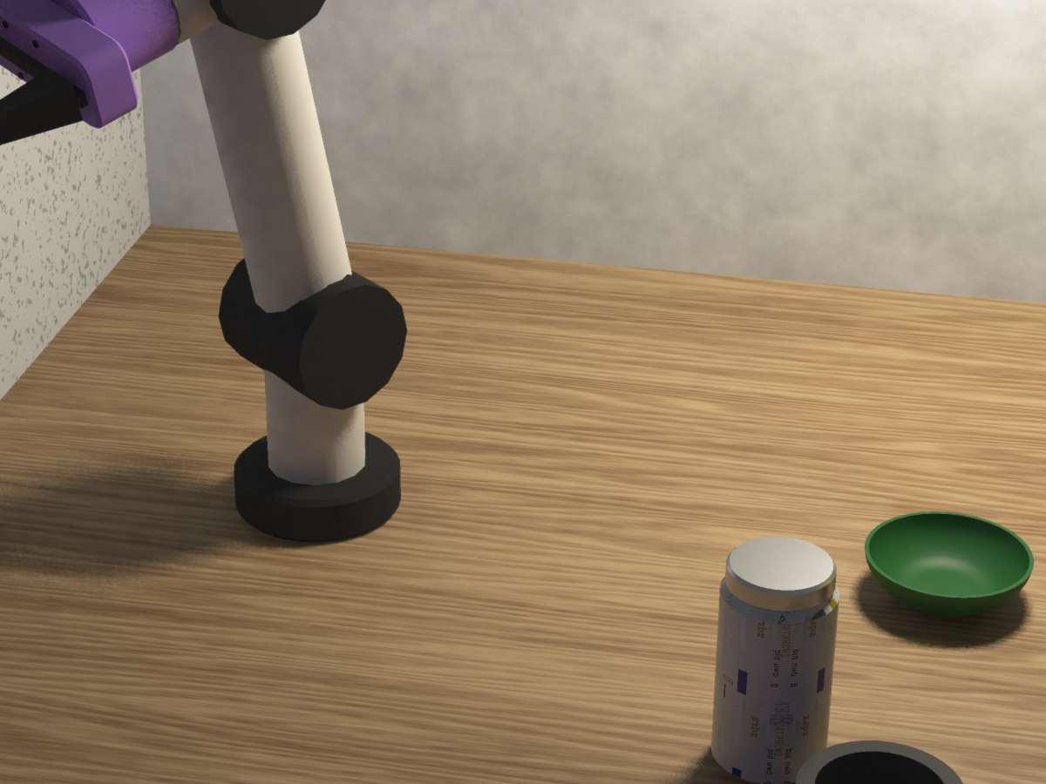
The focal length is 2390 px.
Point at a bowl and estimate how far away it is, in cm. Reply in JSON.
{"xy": [948, 562], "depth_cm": 168.2}
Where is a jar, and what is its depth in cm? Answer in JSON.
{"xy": [774, 658], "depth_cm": 140.8}
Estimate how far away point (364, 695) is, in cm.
153.9
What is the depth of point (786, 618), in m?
1.397
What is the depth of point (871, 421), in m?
1.883
